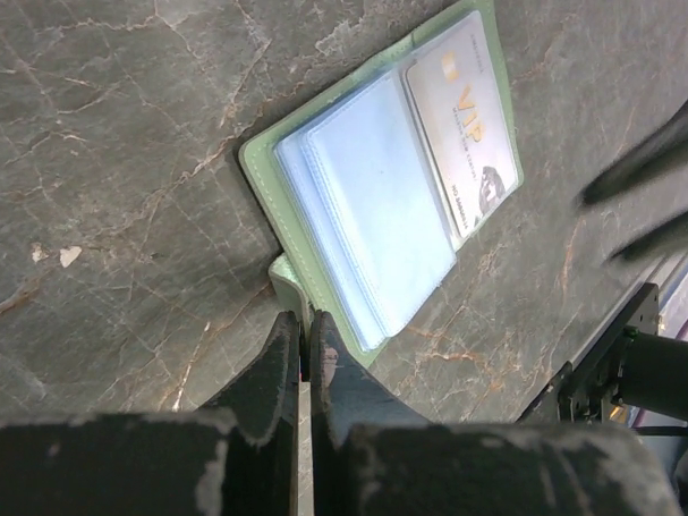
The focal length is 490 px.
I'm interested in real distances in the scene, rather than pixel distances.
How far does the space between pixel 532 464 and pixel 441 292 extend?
0.728 feet

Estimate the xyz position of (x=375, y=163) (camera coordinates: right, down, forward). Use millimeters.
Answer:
(12, -36, 192)

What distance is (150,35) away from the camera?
5.36 inches

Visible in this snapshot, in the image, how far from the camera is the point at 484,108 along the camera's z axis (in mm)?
240

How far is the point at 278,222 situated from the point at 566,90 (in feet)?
0.807

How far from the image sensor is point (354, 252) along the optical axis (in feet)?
0.614

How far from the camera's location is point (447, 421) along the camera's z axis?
269mm

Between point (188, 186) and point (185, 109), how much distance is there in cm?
2.3

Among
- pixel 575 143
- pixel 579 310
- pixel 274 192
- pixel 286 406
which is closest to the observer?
pixel 286 406

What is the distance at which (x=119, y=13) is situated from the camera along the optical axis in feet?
0.426

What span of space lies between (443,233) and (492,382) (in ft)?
0.393

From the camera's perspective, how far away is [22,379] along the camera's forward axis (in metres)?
0.122

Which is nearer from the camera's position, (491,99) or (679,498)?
(491,99)

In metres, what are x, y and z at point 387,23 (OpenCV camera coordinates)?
(0.017, -0.096, 0.203)

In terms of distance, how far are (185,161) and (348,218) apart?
0.064 meters

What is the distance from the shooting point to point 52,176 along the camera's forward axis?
0.403 feet

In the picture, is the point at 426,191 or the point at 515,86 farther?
the point at 515,86

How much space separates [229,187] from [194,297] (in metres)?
0.038

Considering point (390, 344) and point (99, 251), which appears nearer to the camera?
point (99, 251)

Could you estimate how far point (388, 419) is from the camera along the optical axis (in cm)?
7.3

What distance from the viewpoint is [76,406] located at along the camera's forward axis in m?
0.133

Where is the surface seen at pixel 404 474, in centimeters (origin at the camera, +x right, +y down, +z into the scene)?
(0.4, 1.4, 3.1)

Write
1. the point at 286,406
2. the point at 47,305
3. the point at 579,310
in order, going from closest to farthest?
the point at 286,406, the point at 47,305, the point at 579,310
